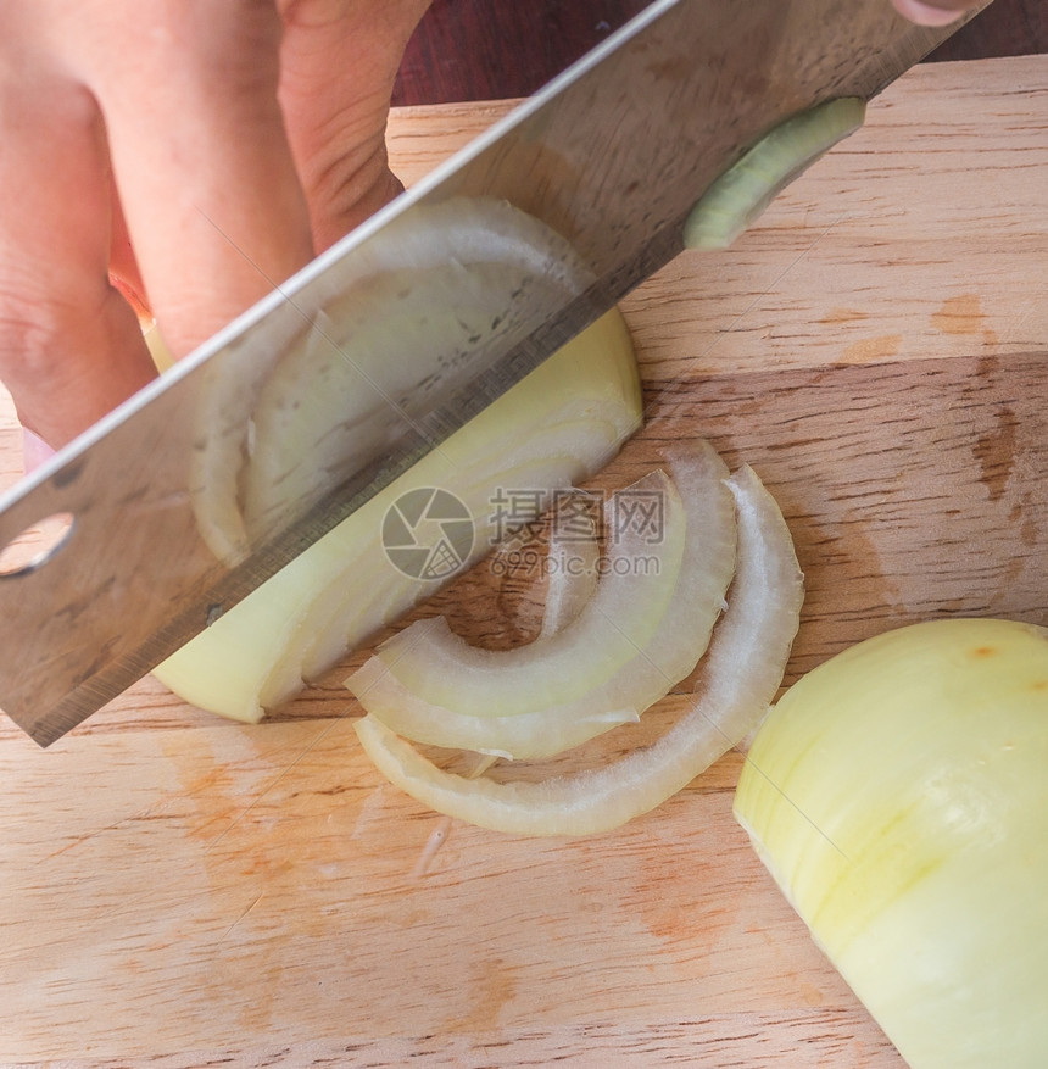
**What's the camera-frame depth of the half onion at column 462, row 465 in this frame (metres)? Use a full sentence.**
From the lens, the half onion at column 462, row 465 is about 0.212 metres away.

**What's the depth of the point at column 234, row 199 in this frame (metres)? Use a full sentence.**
From the lens, the point at column 234, row 199 is about 0.176 metres away.

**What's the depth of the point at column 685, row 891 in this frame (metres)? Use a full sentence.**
From the lens, the point at column 685, row 891 is about 0.209 metres away.

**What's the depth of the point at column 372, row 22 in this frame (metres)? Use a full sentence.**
From the lens, the point at column 372, row 22 is about 0.197 metres away.

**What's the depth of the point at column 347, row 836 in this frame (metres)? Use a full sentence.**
From the lens, the point at column 347, row 836 is about 0.211 metres away.

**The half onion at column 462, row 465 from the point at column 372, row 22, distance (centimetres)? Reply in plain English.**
Straight-line distance, the half onion at column 462, row 465 to the point at column 372, row 22: 6.0 centimetres.

